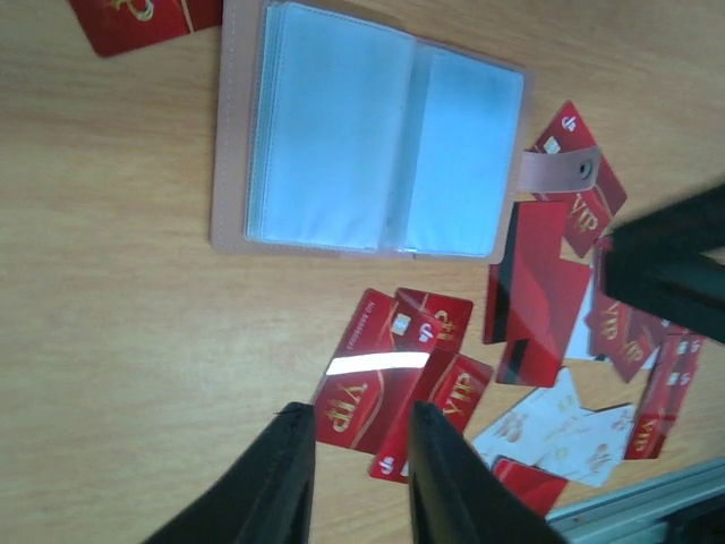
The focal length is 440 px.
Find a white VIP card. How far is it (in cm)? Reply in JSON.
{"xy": [582, 453], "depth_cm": 33.5}
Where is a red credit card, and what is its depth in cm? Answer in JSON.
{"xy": [117, 27], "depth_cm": 15.8}
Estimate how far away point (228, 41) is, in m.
0.172
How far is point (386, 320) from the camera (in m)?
0.234
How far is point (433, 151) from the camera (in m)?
0.212
